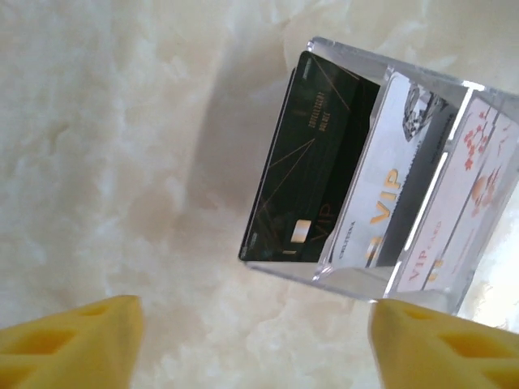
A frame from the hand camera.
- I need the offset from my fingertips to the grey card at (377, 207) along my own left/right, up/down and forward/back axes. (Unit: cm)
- right: 5.5 cm, then up: 0.4 cm, then forward: 6.1 cm
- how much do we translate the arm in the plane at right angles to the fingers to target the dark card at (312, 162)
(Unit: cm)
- right: 2.4 cm, then up: 2.4 cm
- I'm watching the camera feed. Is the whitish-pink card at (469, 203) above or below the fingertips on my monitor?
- above
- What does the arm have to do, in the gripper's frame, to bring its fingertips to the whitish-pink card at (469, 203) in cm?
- right: 10.5 cm, then up: 0.1 cm, then forward: 7.0 cm
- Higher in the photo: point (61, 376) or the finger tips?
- the finger tips
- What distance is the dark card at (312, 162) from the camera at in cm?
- 14.1 cm
